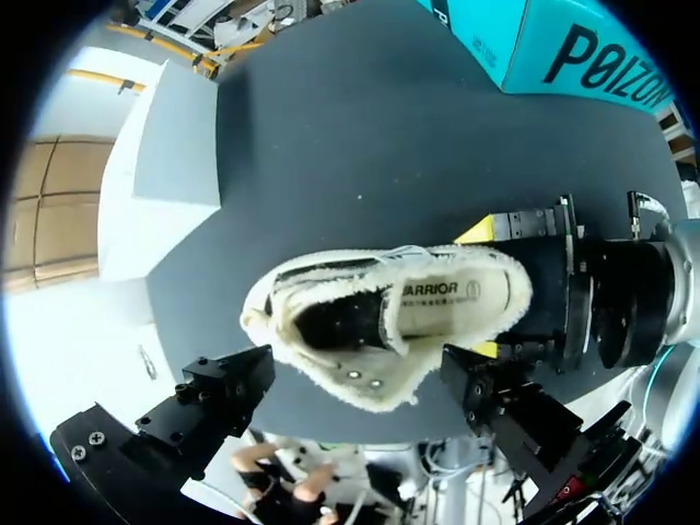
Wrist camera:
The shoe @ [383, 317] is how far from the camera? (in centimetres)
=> About 14.2 centimetres
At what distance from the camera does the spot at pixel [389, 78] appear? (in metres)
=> About 0.193 metres
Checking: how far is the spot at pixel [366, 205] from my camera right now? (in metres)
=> About 0.216 metres
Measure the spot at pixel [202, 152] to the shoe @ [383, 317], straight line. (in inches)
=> About 13.2 inches
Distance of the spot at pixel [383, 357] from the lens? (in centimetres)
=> About 16.3 centimetres
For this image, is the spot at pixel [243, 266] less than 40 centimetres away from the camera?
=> Yep
